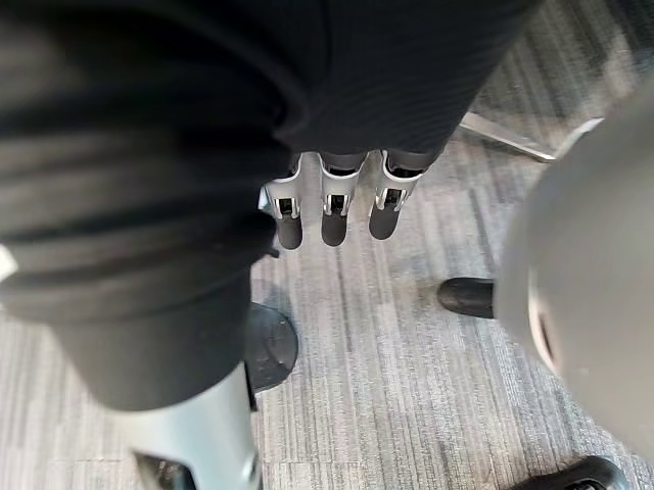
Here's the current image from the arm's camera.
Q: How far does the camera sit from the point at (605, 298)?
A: 126 millimeters
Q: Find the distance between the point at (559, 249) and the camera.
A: 145 millimeters
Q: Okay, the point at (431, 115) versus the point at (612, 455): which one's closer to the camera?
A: the point at (431, 115)
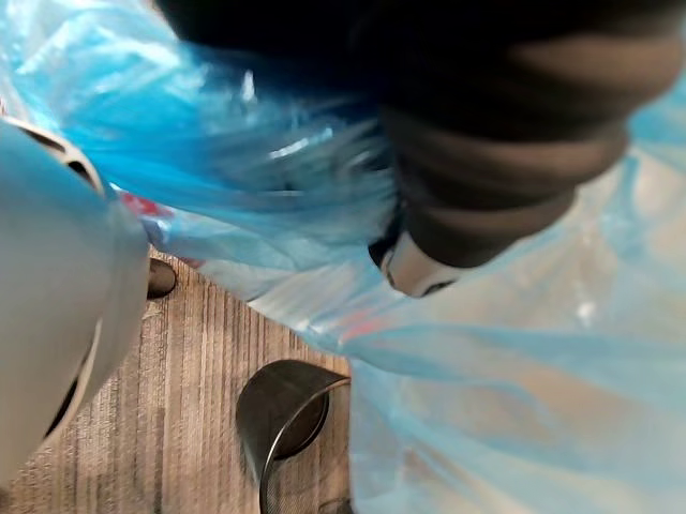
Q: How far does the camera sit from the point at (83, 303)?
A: 78 millimeters
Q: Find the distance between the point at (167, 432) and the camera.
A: 555 millimeters
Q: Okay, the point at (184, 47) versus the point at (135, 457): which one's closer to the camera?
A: the point at (184, 47)
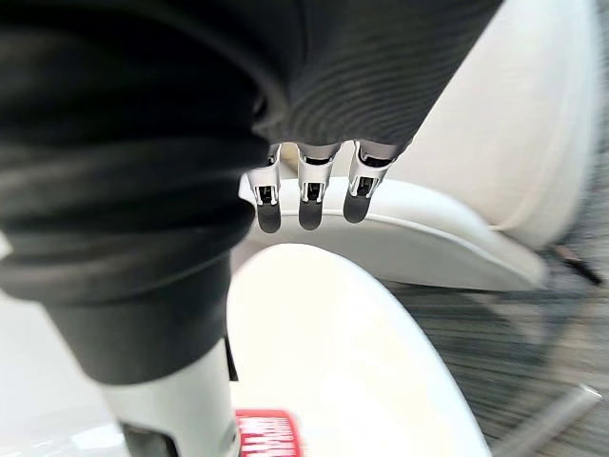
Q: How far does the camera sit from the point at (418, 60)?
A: 56 millimeters
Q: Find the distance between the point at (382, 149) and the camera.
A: 103 millimeters
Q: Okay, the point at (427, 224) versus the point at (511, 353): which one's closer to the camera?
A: the point at (427, 224)
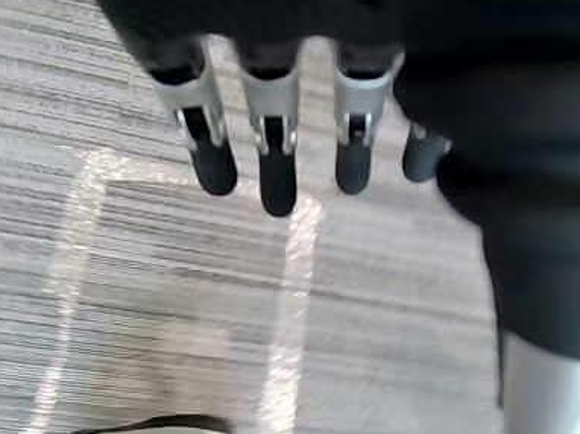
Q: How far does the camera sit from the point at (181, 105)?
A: 136 millimeters
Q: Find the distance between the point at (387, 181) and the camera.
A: 660 millimeters
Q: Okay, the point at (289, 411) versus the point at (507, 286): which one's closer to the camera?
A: the point at (507, 286)
